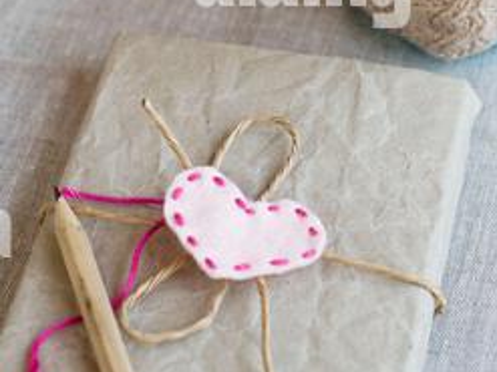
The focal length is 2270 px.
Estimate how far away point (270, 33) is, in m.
0.798
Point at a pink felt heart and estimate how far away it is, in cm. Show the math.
Pixel: (240, 228)
Opposite edges: (166, 202), (320, 256)
Size in pixels = √((320 − 166)² + (256 − 202)²) = 163 px
Actual size ≈ 5.0 cm
Depth = focal length × actual size / size in pixels = 2270 × 5.0 / 163 = 69.6 cm
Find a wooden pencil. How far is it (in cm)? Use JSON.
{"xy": [99, 320], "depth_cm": 67.4}
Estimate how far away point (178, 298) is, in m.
0.687
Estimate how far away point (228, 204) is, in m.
0.702
